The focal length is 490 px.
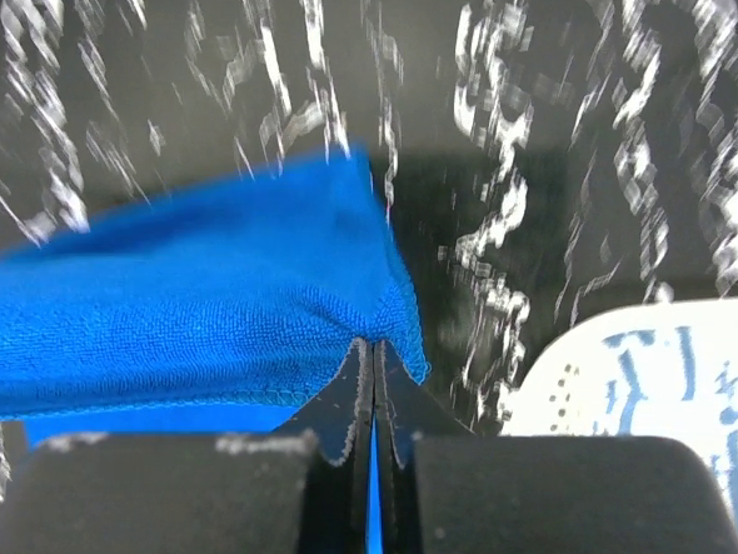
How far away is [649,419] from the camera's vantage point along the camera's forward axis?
0.968ft

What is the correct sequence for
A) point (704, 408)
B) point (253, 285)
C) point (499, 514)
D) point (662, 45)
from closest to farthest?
point (499, 514), point (253, 285), point (704, 408), point (662, 45)

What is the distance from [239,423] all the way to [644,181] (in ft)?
1.084

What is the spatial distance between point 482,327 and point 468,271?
41 mm

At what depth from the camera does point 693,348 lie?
293mm

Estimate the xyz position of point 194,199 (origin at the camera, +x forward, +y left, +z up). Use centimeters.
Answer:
(35.8, 12.6, 5.6)

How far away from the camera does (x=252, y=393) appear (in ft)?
0.510

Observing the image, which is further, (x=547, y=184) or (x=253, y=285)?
(x=547, y=184)

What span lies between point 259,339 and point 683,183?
0.321m

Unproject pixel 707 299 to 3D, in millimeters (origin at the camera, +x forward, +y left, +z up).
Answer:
(336, -238, -16)

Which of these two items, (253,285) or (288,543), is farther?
(253,285)

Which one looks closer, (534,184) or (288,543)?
(288,543)

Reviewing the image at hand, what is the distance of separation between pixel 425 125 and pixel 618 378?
209mm

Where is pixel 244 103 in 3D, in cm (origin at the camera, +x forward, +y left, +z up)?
(35.8, 9.0, 12.6)

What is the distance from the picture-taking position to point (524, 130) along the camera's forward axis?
1.120 ft

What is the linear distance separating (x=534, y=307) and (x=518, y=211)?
0.068m

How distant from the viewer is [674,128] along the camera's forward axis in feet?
1.090

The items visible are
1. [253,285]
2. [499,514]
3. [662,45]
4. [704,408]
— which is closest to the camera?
[499,514]

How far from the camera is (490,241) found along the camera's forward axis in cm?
34.7

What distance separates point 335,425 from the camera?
8.2 centimetres

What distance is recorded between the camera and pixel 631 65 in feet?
1.092

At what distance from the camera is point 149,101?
14.33 inches

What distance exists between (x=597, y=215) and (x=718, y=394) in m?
0.137
